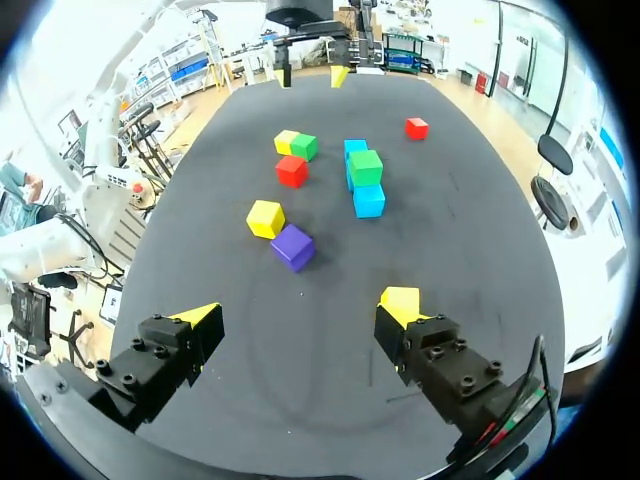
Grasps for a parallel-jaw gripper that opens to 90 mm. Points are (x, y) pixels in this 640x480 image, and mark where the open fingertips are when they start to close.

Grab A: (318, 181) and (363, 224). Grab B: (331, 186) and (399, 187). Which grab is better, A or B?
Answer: B

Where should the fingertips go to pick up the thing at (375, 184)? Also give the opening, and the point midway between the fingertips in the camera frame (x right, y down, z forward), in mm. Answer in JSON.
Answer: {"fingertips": [[343, 188], [387, 183]], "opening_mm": 53, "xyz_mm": [68, -53, 228]}

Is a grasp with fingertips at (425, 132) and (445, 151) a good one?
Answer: No

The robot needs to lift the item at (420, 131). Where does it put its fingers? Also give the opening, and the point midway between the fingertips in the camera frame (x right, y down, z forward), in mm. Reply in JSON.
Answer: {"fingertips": [[400, 134], [430, 130]], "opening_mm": 76, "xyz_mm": [200, -182, 315]}

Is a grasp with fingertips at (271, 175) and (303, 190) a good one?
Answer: Yes

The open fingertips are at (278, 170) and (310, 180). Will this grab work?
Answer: Yes

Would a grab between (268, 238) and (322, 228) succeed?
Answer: No

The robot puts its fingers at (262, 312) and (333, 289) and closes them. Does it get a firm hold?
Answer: No

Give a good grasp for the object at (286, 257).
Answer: [[267, 255], [324, 250]]

